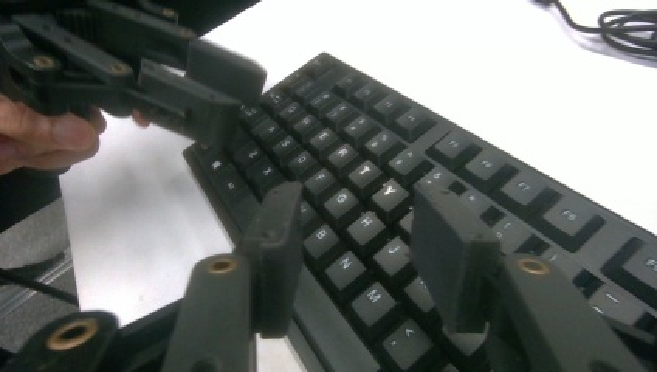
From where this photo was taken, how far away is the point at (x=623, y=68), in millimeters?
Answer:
About 192mm.
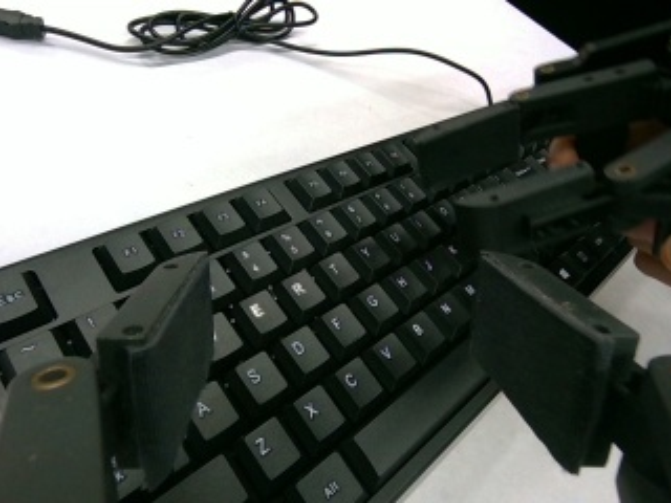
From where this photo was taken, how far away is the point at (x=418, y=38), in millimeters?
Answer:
About 394mm.
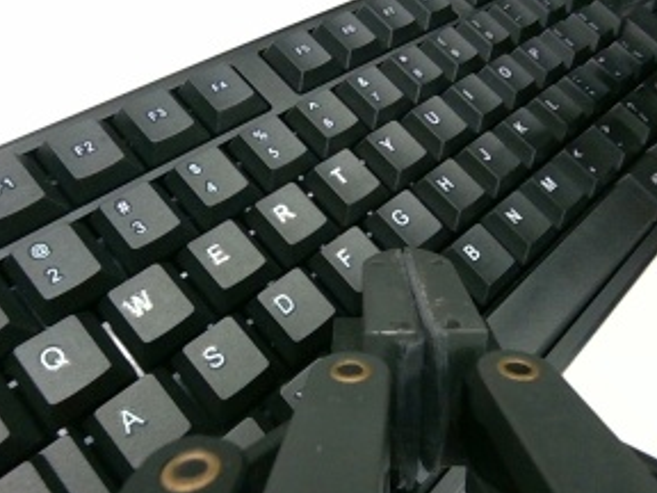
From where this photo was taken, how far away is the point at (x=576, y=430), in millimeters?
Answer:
About 56mm.
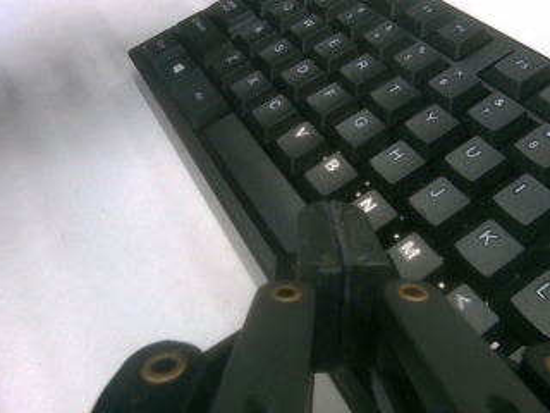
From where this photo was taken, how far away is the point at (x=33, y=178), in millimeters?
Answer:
About 178mm.
